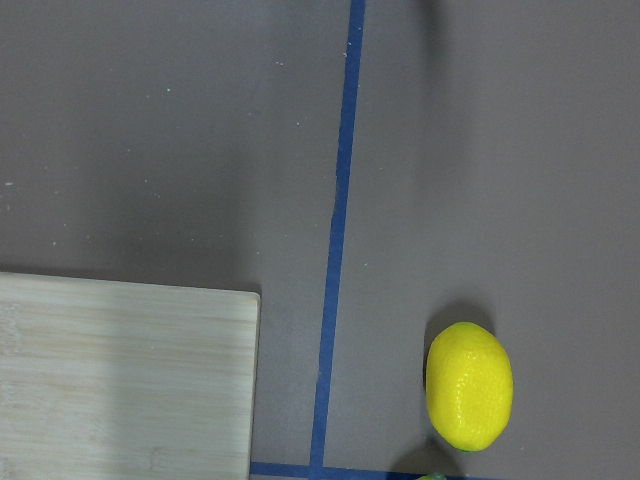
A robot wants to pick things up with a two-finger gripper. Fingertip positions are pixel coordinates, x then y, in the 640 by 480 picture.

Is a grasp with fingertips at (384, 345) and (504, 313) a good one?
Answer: No

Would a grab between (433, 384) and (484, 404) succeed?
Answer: No

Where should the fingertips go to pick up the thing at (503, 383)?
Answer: [[411, 379], [519, 381]]

